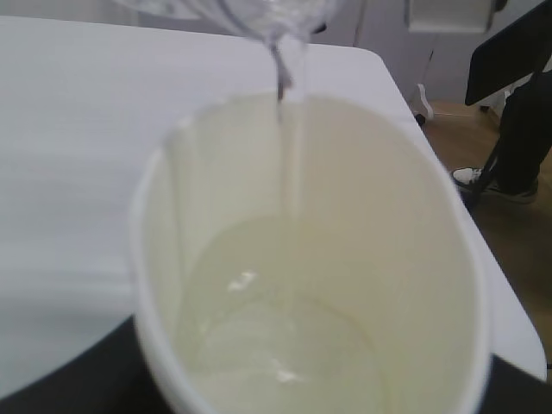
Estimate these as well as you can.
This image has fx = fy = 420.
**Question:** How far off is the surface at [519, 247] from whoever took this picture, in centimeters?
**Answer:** Approx. 129.0 centimeters

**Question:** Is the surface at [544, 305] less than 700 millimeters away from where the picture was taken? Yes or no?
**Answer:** No

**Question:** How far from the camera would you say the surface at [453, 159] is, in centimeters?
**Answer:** Approx. 171.7 centimeters

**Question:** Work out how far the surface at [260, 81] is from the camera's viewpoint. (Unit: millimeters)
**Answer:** Approx. 393 millimeters

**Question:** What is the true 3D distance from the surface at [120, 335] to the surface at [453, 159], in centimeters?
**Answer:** Approx. 179.9 centimeters

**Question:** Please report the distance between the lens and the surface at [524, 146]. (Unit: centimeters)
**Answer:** Approx. 126.7 centimeters

